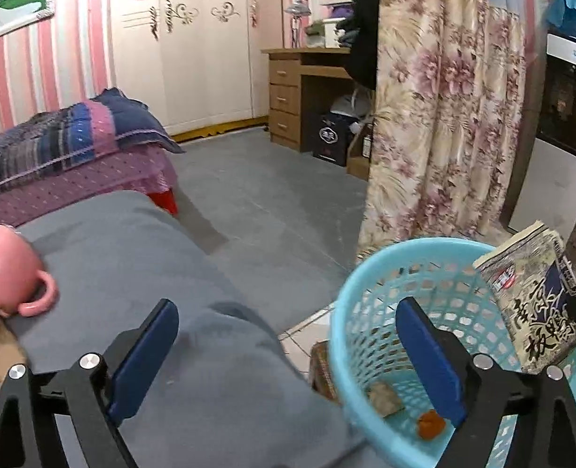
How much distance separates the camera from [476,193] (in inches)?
36.19

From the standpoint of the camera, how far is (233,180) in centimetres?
161.9

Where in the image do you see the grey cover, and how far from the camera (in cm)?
(173, 263), 25.8 cm

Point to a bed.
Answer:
[27,160]

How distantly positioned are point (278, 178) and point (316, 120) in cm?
54.7

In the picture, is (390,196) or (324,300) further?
(324,300)

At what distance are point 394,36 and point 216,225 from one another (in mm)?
999

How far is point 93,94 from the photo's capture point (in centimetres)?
204.7

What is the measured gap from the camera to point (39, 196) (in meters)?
0.708

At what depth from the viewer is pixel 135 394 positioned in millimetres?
70

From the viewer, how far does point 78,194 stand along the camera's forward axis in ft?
2.625

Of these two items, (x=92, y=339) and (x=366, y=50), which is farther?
(x=366, y=50)

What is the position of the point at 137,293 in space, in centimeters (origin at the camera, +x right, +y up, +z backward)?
(-12.9, -5.2, -22.1)

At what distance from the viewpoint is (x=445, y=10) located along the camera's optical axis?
0.457m

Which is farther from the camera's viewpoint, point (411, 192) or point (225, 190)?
point (225, 190)

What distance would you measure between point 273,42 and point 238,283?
2.373 metres

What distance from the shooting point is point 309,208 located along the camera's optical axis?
4.436ft

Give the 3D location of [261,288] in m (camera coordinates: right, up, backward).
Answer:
(-0.087, -0.176, -0.933)

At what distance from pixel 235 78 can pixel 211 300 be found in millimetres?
2535

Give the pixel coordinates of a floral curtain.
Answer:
(441, 113)

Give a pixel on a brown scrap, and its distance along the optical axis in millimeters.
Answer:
(384,397), 330 millimeters

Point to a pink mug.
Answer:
(3, 273)
